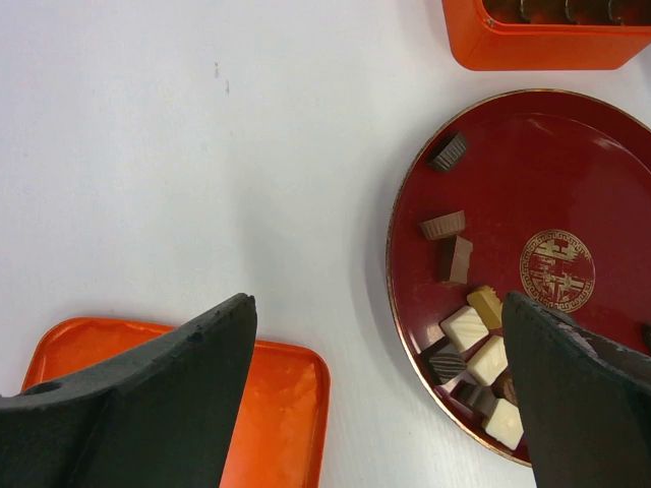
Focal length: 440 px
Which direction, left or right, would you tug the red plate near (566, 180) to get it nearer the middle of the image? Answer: left
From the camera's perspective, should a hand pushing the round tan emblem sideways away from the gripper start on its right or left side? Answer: left
